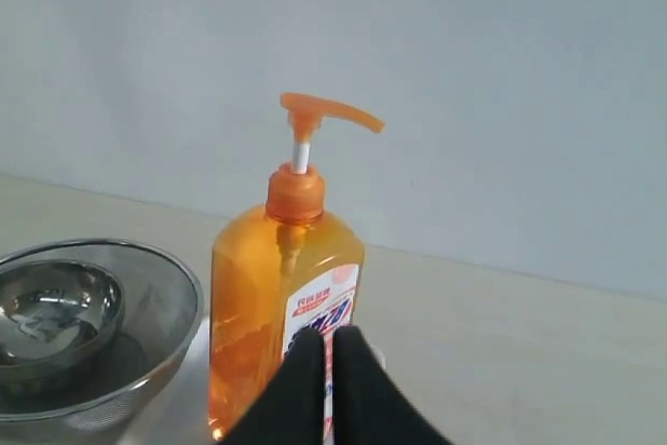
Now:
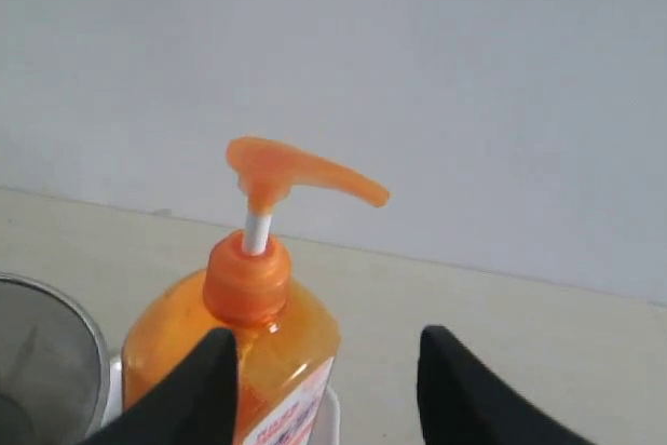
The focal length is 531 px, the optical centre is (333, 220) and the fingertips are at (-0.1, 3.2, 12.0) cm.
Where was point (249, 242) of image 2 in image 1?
[295, 165]
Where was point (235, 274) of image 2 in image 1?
[286, 186]
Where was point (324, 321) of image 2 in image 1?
[349, 237]
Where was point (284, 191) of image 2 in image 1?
[317, 124]
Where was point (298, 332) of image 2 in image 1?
[328, 235]
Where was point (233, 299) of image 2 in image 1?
[285, 204]
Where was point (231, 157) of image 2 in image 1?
[283, 101]
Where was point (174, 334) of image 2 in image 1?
[249, 234]
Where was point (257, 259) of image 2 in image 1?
[300, 176]
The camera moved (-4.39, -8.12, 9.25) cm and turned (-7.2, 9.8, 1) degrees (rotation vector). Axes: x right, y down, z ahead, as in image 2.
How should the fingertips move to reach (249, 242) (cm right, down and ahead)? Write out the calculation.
Same point in image 1: (295, 165)
Lens distortion: small
Corrected for the turn = (295, 165) rotated by (7.2, -9.8, -1) degrees = (198, 95)
Parallax in y = 95 − 242 = -147 px
Pixels from centre = 95 − 220 = -125 px
Depth = (focal length × move down − pixels from centre × move ahead) ÷ parallax = (531 × (-8.12) − (-125) × 9.25) ÷ (-147) = (-4311.72 − (-1156.25)) ÷ (-147) = -3155.47 ÷ (-147) = 21.5 cm
Right of the camera = (x − centre x) × depth ÷ focal length = (249 − 333) × 21.5 ÷ 531 = -3.4 cm
Down from the camera = (y − centre y) × depth ÷ focal length = (242 − 220) × 21.5 ÷ 531 = 0.9 cm
From the fingertips = (right, down, depth) − fingertips = (-3.4, 0.9, 21.5) − (-0.1, 3.2, 12.0) = (-3.3, -2.3, 9.5) cm
Between the fingers? no
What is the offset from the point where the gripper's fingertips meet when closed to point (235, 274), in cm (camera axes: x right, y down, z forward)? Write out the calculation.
Same point in image 1: (286, 186)
Lens distortion: small
Corrected for the turn = (286, 186) rotated by (7.2, -9.8, -1) degrees = (189, 117)
Parallax in y = 117 − 274 = -157 px
Pixels from centre = 117 − 220 = -103 px
Depth = (focal length × move down − pixels from centre × move ahead) ÷ parallax = (531 × (-8.12) − (-103) × 9.25) ÷ (-157) = (-4311.72 − (-952.75)) ÷ (-157) = -3358.97 ÷ (-157) = 21.4 cm
Right of the camera = (x − centre x) × depth ÷ focal length = (235 − 333) × 21.4 ÷ 531 = -3.9 cm
Down from the camera = (y − centre y) × depth ÷ focal length = (274 − 220) × 21.4 ÷ 531 = 2.2 cm
From the fingertips = (right, down, depth) − fingertips = (-3.9, 2.2, 21.4) − (-0.1, 3.2, 12.0) = (-3.8, -1.0, 9.4) cm
Between the fingers? no
